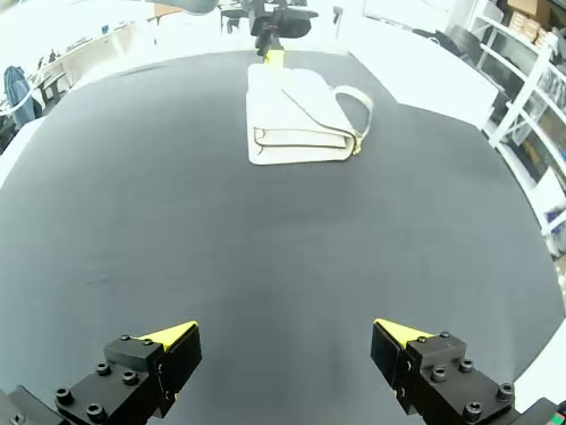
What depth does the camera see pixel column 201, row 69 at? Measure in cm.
48.6
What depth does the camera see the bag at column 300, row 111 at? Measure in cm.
28.3
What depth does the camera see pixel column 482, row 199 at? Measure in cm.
32.5
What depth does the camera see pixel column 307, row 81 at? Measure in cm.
35.1
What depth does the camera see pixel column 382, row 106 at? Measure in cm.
44.2
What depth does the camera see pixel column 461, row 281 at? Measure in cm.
23.4
